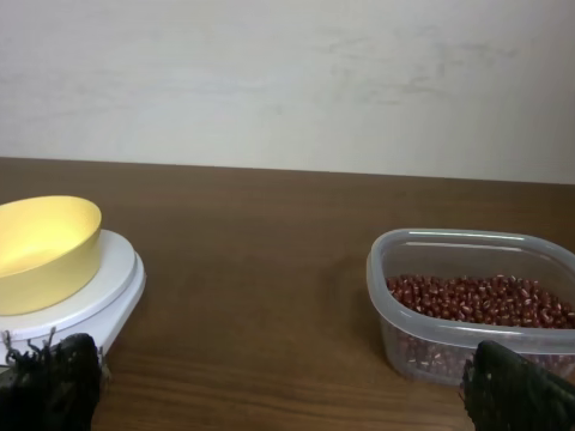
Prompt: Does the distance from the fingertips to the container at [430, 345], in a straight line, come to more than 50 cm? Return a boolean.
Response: false

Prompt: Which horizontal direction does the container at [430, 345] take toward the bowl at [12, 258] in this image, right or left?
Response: left

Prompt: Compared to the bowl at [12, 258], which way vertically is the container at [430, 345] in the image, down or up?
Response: down

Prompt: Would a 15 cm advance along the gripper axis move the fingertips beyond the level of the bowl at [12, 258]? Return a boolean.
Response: false

